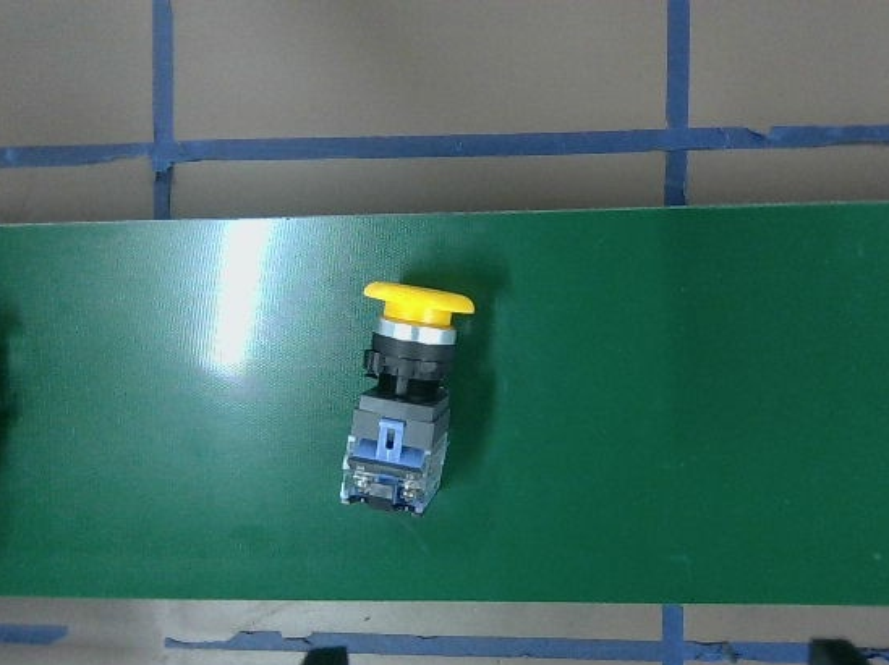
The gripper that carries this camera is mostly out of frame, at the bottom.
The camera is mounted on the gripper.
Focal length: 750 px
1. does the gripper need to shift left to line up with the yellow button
yep
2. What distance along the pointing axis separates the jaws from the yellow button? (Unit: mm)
roughly 112 mm
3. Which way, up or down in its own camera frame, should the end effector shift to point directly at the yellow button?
up
